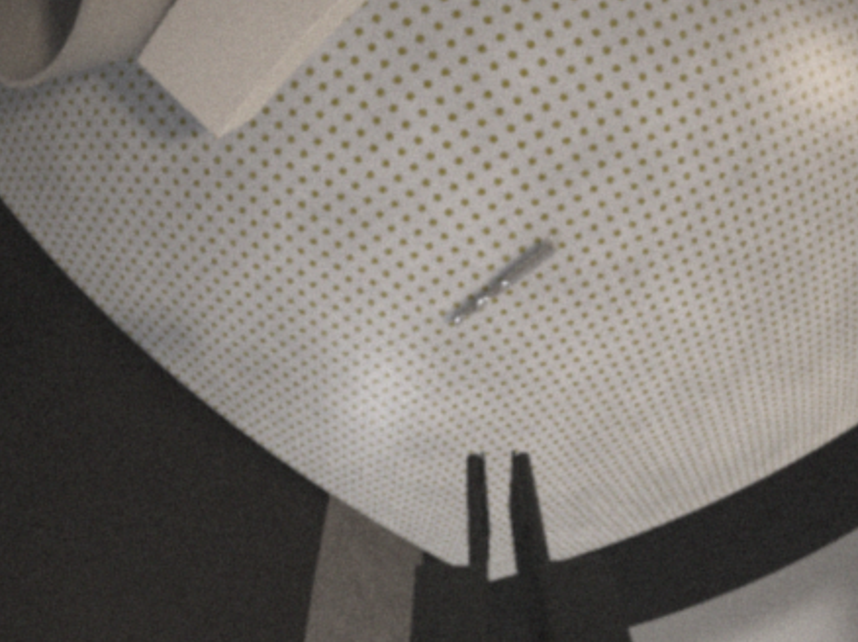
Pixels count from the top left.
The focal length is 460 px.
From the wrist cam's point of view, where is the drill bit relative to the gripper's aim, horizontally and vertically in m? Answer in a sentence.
The in-plane displacement between the gripper axis and the drill bit amounts to 0.013 m to the right and 0.024 m up.

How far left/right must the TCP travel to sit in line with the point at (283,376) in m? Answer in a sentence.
The sideways correction needed to align the end effector with the point at (283,376) is 0.118 m to the left.

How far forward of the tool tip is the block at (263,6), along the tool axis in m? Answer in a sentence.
Measured along the approach axis, the fingertips are short of the block at (263,6) by 0.052 m.

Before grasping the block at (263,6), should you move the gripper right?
no

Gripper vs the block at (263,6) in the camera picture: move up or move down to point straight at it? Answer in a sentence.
To point right at the block at (263,6), the image-frame shift for the gripper is up.

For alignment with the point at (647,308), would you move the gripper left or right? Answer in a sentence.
To line up with the point at (647,308), the gripper must shift right.

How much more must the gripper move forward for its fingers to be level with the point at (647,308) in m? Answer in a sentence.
The approach-axis offset between the TCP and the point at (647,308) is 0.120 m.

